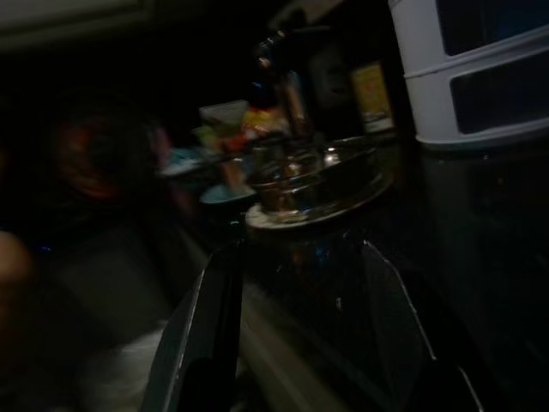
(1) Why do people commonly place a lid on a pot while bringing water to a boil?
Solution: A lid traps heat, so the water boils more quickly.
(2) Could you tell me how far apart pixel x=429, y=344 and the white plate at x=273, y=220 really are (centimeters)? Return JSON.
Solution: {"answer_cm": 36.5}
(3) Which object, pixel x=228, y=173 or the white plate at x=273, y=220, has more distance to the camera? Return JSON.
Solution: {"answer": "pixel x=228, y=173"}
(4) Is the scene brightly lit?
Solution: No, the scene is very dark.
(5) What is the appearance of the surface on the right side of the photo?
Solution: A dark, glossy countertop
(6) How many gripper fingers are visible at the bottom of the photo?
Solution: Two gripper fingers
